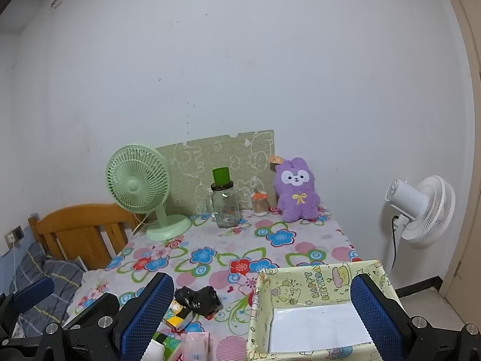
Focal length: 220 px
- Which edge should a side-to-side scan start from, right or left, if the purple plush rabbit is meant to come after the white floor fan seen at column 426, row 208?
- right
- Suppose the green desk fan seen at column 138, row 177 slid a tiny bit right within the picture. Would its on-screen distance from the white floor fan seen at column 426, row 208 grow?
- no
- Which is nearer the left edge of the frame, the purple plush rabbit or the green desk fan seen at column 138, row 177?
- the green desk fan
